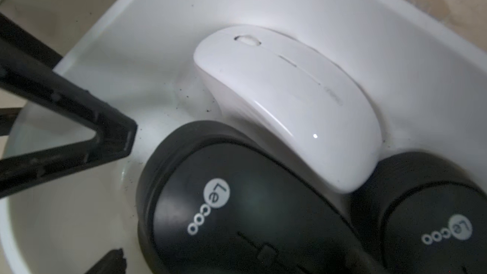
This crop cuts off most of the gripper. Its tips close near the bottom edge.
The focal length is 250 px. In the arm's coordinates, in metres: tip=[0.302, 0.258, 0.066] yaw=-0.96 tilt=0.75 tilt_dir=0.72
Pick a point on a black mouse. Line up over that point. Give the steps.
Black mouse: at (247, 242)
Going straight down, the gripper lands at: (238, 267)
Offset right in the picture ≈ 0.004 m
Offset up in the picture ≈ 0.009 m
Picture right, in the arm's axes = (cos(yaw), sin(yaw)) = (cos(-0.96), sin(-0.96)) = (0.574, -0.819)
Picture up, in the arm's axes = (-sin(yaw), cos(yaw)) = (0.819, 0.574)
Move = offset right × picture right + offset up × picture up = 0.004 × (0.574, -0.819) + 0.009 × (0.819, 0.574) = (0.010, 0.002) m
Goal = tip + move = (0.302, 0.258) + (0.010, 0.002) = (0.312, 0.260) m
Distance to move = √(0.010² + 0.002²) = 0.010 m
Already lined up (within 0.02 m)? 0.010 < 0.02, so yes
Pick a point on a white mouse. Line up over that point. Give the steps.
White mouse: at (274, 84)
Going straight down, the gripper lands at: (238, 267)
Offset right in the picture ≈ 0.016 m
Offset up in the picture ≈ 0.072 m
Picture right, in the arm's axes = (cos(yaw), sin(yaw)) = (cos(-0.96), sin(-0.96)) = (0.574, -0.819)
Picture up, in the arm's axes = (-sin(yaw), cos(yaw)) = (0.819, 0.574)
Move = offset right × picture right + offset up × picture up = 0.016 × (0.574, -0.819) + 0.072 × (0.819, 0.574) = (0.068, 0.028) m
Goal = tip + move = (0.302, 0.258) + (0.068, 0.028) = (0.370, 0.286) m
Distance to move = √(0.068² + 0.028²) = 0.074 m
Already lined up (within 0.02 m)? 0.074 ≥ 0.02, so no
